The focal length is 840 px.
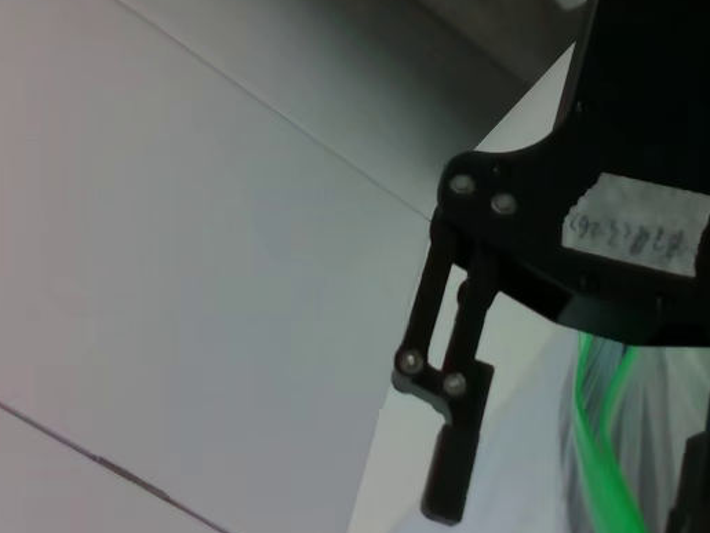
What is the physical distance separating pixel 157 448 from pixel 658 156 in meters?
0.418

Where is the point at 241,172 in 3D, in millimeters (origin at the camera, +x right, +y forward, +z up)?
(-93, 689, 77)

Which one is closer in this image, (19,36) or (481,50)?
(19,36)

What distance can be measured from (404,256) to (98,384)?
1.011ft

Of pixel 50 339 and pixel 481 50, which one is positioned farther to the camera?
pixel 481 50

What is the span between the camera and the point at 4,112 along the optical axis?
59.7cm

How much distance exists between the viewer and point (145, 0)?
2.407 ft

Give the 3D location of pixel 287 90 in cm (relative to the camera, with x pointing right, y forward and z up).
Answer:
(-6.2, 77.5, 16.3)

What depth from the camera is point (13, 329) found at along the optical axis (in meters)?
0.513

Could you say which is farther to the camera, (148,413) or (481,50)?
(481,50)

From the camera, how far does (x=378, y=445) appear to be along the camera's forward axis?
0.588m

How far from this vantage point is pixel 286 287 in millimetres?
646

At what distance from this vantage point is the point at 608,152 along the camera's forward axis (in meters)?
0.164

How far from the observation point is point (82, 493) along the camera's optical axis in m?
0.479

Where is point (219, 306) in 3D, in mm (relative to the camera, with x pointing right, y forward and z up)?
(-96, 602, -29)

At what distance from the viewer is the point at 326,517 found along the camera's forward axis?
1.807ft

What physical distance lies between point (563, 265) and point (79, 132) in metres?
0.532

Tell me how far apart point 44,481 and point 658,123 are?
0.412m

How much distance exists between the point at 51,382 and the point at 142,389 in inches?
2.15

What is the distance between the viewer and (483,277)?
160mm

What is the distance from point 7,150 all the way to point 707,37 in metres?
0.514
